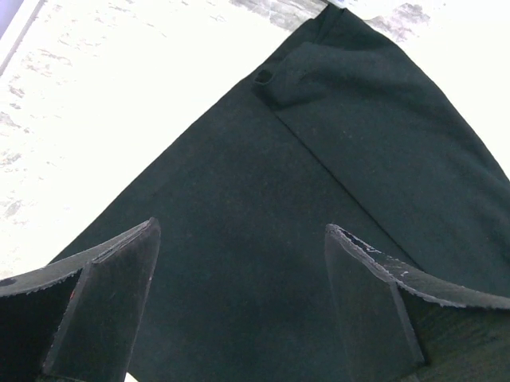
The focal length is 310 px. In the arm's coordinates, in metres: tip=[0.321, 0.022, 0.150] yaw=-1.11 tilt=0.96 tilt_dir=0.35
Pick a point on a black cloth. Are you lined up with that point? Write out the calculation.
Black cloth: at (339, 134)
Going straight down, the gripper lands at: (224, 222)
Error right in the picture ≈ 0.108 m
Error up in the picture ≈ 0.084 m
Picture right, in the arm's axes = (cos(yaw), sin(yaw)) = (cos(-1.11), sin(-1.11)) = (0.445, -0.896)
Picture up, in the arm's axes = (-sin(yaw), cos(yaw)) = (0.896, 0.445)
Move = error right * picture right + error up * picture up = 0.108 * (0.445, -0.896) + 0.084 * (0.896, 0.445) = (0.123, -0.059) m
New position = tip + move = (0.321, 0.022) + (0.123, -0.059) = (0.444, -0.037) m
Length of the move = sqrt(0.123^2 + (-0.059)^2) = 0.136 m
Lined up (within 0.02 m)? 0.136 >= 0.02, so no
